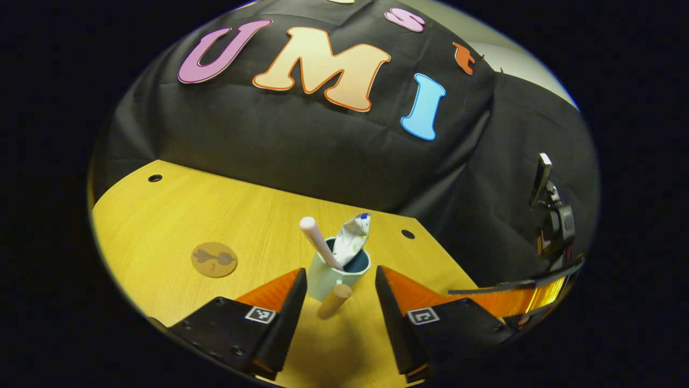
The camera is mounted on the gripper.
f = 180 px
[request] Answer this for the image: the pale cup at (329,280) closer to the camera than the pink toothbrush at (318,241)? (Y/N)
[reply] N.
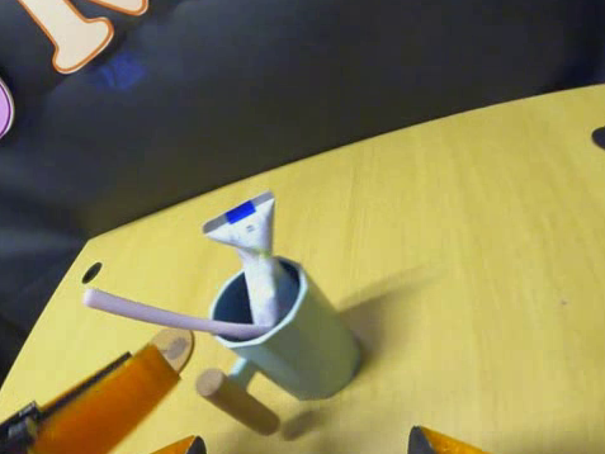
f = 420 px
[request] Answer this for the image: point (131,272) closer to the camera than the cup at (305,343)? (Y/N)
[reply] N.
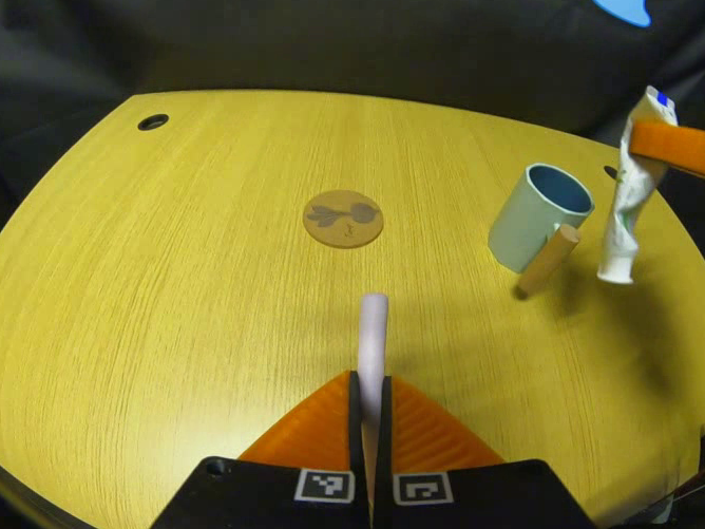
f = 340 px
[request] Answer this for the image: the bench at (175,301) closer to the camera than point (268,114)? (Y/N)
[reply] Y.
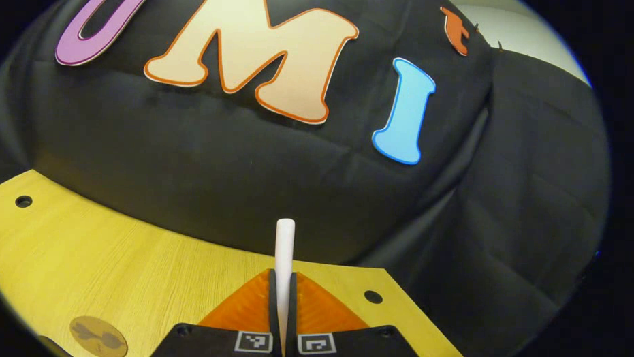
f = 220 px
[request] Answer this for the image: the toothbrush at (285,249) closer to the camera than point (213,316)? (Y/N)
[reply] N.
